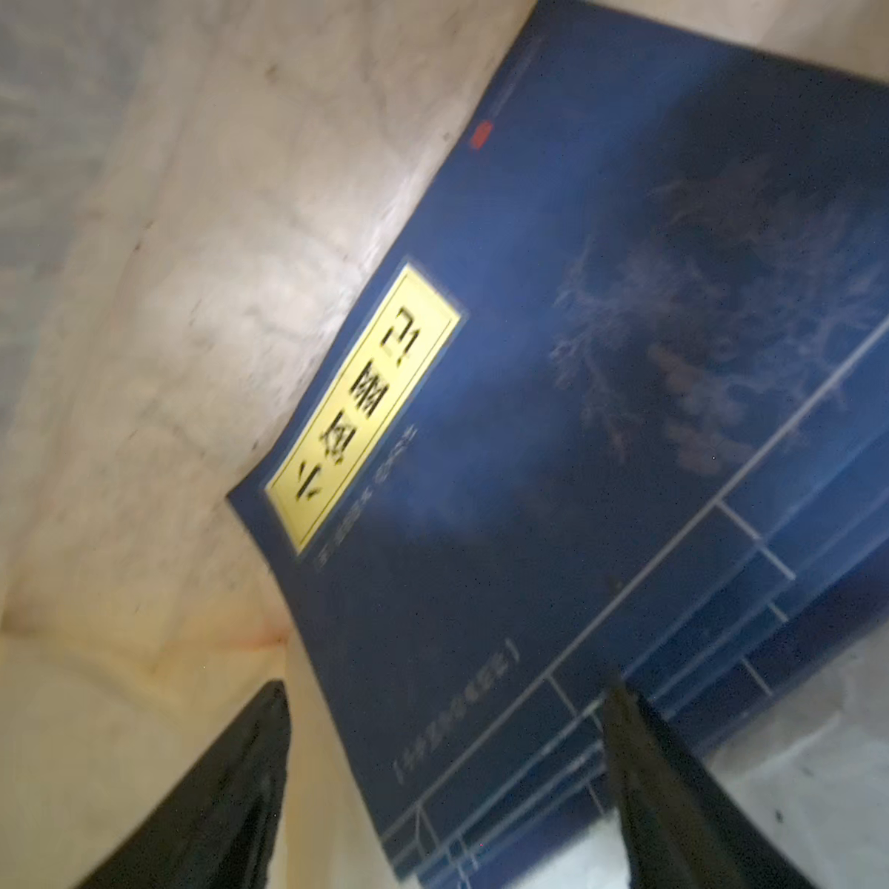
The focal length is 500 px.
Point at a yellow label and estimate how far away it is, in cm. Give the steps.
Location: (415, 322)
Opposite edges: (281, 521), (435, 290)
Apparent size = √((435 − 281)² + (521 − 290)²) = 278 px
Physical size ≈ 8.6 cm
Distance = focal length × physical size / apparent size = 500 × 8.6 / 278 = 15.5 cm
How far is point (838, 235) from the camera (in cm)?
8.4
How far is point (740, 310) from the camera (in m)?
0.09
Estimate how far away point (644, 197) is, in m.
0.11
